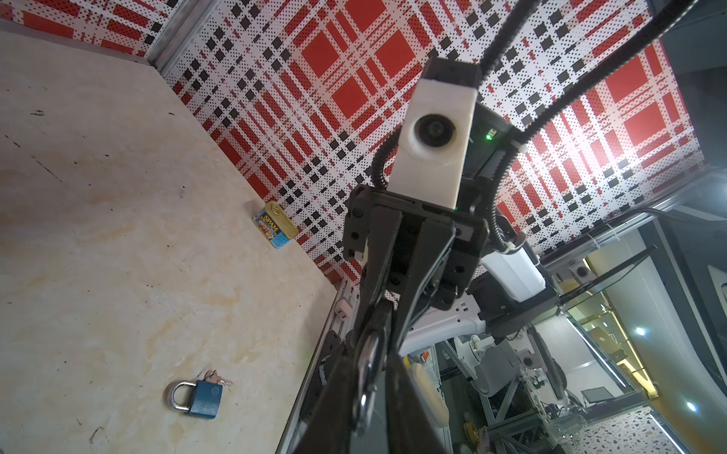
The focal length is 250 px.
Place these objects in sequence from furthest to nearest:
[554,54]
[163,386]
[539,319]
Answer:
1. [554,54]
2. [539,319]
3. [163,386]

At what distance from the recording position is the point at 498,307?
0.45 meters

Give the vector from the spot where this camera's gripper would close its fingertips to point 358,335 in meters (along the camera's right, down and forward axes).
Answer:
(-0.004, -0.002, 0.026)

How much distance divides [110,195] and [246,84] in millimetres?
414

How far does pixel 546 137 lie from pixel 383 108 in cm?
40.7

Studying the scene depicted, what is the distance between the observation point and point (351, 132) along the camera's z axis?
0.67m

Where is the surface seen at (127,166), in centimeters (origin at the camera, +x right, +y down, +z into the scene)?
(-40.3, -9.1, 42.6)

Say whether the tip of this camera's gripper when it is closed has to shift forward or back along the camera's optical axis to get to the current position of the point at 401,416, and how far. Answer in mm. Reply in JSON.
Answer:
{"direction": "back", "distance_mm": 30}

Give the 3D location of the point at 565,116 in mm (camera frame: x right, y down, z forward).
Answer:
(466, -241, 608)

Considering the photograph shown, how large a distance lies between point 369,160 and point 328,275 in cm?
36.7

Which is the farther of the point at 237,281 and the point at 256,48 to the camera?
the point at 256,48

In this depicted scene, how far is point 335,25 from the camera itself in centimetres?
60.0

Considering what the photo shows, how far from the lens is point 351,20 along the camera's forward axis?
593mm

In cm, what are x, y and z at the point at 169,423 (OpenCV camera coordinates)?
(-23.6, 22.0, 30.2)

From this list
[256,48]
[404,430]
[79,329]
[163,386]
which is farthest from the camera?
[256,48]

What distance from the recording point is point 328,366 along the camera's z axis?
1.737 ft

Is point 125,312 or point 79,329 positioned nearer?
point 79,329

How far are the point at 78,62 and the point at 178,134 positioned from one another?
16.7 cm

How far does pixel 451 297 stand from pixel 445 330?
1.001 ft

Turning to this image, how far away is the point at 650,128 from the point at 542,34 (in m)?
0.33

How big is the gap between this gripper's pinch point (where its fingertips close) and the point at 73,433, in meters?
0.34

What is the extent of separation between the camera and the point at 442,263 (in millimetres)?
174

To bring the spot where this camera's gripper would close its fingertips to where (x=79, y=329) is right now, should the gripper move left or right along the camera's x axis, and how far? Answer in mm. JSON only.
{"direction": "left", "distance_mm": 319}

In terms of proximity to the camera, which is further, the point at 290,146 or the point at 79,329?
the point at 290,146

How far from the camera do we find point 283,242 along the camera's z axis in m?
0.62

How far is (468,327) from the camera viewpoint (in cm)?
45.2

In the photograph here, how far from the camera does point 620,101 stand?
1.925 feet
